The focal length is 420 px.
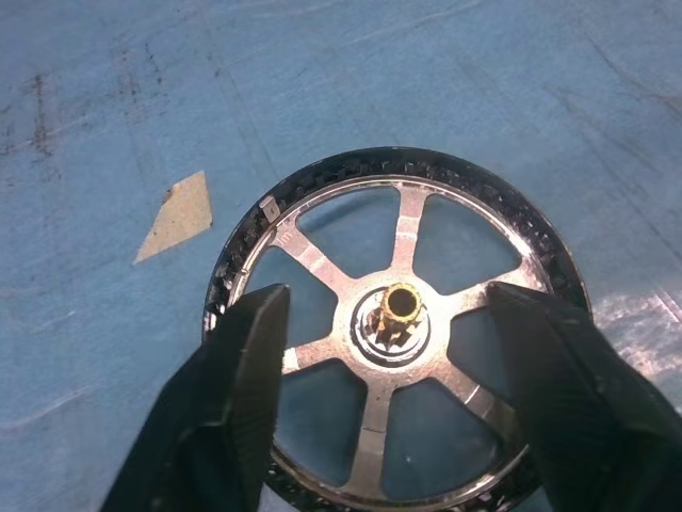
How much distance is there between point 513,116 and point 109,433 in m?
0.175

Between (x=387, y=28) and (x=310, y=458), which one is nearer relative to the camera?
(x=310, y=458)

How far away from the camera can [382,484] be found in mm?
105

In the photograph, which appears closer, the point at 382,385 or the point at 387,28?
the point at 382,385

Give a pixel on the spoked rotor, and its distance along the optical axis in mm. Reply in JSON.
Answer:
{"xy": [400, 332], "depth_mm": 112}

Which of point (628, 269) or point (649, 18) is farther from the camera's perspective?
point (649, 18)

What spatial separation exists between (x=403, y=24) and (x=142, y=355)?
0.170 metres

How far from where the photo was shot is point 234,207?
0.154 meters

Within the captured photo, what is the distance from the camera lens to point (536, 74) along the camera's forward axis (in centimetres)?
16.0

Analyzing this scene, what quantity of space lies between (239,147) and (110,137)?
0.216ft

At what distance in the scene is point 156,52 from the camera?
20.7 centimetres

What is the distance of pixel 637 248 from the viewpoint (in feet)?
0.409

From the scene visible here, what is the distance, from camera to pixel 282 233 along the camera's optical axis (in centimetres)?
13.1

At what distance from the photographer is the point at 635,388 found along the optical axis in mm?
62

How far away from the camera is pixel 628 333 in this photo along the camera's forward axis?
11.4 cm

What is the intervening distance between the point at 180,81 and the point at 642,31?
194 mm

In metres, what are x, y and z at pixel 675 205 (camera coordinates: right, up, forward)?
(0.104, 0.016, 0.128)

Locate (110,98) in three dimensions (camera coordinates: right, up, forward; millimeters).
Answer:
(-109, 76, 198)
